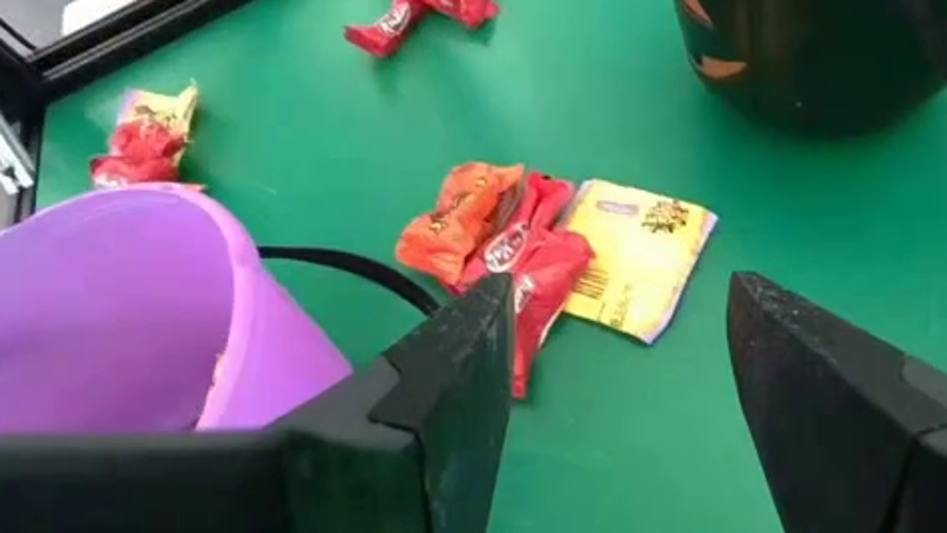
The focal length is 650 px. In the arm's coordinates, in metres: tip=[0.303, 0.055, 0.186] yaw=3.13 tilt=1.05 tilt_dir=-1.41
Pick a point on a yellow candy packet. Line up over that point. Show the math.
Yellow candy packet: at (647, 229)
Where the gripper would land: (730, 530)
Offset right in the image ≈ -0.020 m
Offset up in the image ≈ 0.139 m
Image right, in the arm's axes = (cos(yaw), sin(yaw)) = (cos(3.13), sin(3.13)) = (-1.000, 0.012)
Image up, in the arm's axes = (-sin(yaw), cos(yaw)) = (-0.012, -1.000)
Move = offset right × image right + offset up × image up = -0.020 × (-1.000, 0.012) + 0.139 × (-0.012, -1.000) = (0.018, -0.139) m
Goal = tip + move = (0.303, 0.055) + (0.018, -0.139) = (0.321, -0.084) m
Distance to move = √(0.018² + (-0.139)²) = 0.140 m
Lined up before the move (within 0.02 m)? 0.140 ≥ 0.02, so no
